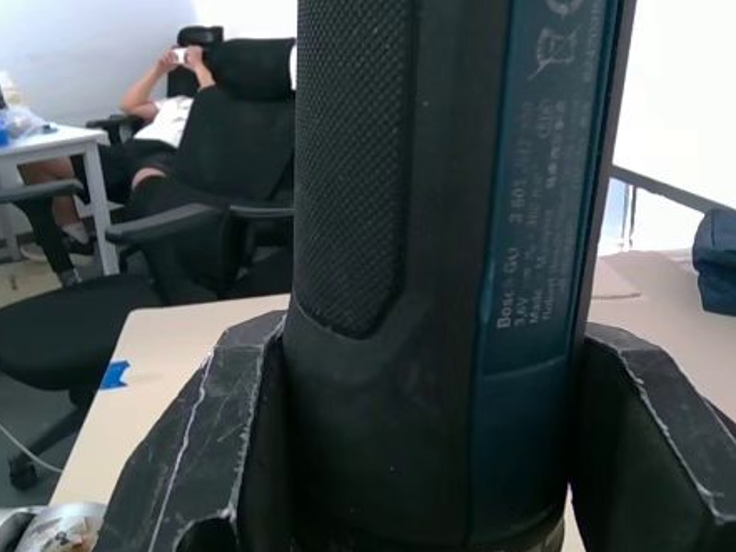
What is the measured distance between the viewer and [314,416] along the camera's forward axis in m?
0.07

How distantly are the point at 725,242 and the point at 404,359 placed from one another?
61.6 cm

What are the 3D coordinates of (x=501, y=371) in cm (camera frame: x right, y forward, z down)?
(1.4, 6.7, 1.0)

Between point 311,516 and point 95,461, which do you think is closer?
point 311,516

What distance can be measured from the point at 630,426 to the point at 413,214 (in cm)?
3.3

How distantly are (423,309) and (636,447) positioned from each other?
0.087 ft

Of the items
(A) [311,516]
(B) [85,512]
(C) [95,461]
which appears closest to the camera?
(A) [311,516]

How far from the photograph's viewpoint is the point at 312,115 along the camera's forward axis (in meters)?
0.07

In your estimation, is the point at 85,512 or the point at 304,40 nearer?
the point at 304,40

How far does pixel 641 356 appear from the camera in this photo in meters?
0.07

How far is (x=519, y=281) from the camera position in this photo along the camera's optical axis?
64mm

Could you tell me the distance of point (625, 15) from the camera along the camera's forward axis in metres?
0.06

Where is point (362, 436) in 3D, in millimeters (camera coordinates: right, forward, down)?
(-1, 72, 17)

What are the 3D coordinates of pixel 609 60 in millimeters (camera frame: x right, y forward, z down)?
(23, 62, -21)

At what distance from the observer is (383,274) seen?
2.53 inches

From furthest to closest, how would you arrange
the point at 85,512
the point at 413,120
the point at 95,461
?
the point at 95,461, the point at 85,512, the point at 413,120

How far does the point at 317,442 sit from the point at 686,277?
26.89 inches

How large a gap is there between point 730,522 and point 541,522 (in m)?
0.03

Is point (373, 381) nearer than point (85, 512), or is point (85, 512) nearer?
point (373, 381)

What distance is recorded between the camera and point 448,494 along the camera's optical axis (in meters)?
0.07

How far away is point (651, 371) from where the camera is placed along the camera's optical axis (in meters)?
0.07

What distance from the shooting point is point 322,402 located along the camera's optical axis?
0.242 feet
